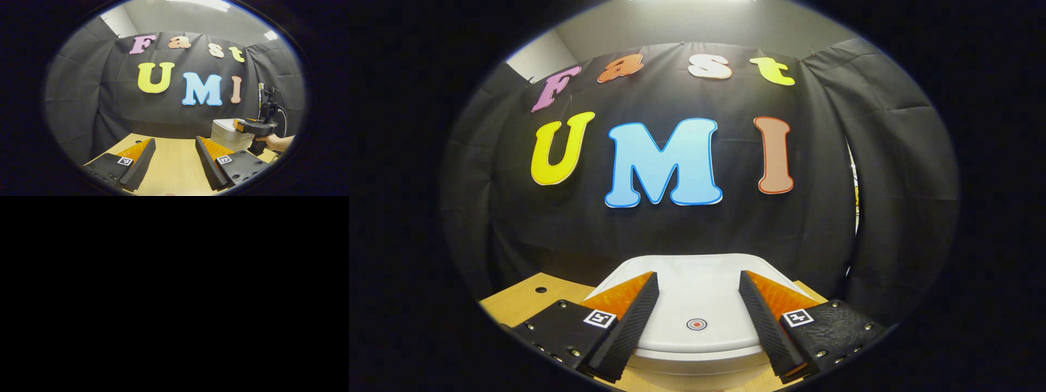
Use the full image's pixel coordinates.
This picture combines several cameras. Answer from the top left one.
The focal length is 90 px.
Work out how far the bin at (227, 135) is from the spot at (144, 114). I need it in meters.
That's roughly 0.707 m.
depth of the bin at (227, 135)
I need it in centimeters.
It's about 29.6 cm away.
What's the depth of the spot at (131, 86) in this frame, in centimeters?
Estimated at 79.0 cm.
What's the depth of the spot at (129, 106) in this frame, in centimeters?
That's 78.4 cm.
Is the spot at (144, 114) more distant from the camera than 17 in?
yes
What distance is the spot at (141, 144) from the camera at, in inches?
Close to 4.6 in.
